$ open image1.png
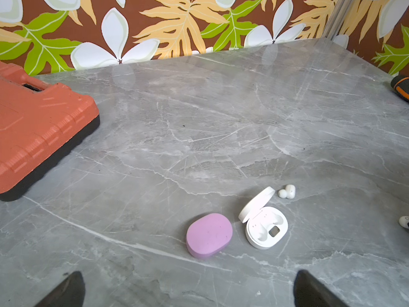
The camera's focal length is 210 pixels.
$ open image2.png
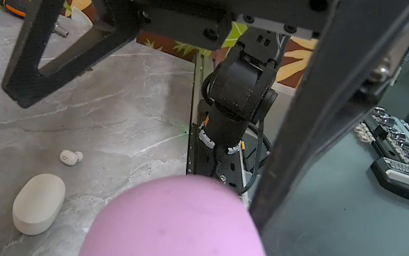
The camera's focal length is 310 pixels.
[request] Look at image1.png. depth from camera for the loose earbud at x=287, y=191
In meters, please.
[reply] roughly 0.321 meters
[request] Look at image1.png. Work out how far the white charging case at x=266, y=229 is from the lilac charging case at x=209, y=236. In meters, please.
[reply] roughly 0.076 meters
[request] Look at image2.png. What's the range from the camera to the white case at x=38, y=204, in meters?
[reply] roughly 0.289 meters
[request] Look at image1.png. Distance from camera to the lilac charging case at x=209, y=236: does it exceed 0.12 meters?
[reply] yes
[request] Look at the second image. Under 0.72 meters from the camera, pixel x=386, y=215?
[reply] yes
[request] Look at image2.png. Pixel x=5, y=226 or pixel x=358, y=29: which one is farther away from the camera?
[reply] pixel x=5, y=226
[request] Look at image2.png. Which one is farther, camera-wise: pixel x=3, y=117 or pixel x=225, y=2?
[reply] pixel x=3, y=117
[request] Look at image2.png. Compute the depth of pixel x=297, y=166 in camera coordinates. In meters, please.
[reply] roughly 0.079 meters
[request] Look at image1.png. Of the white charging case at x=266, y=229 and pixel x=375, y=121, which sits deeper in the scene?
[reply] pixel x=375, y=121
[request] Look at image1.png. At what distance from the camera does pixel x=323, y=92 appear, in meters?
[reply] roughly 0.538 meters
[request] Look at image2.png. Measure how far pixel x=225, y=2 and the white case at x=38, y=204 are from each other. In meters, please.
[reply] roughly 0.260 meters
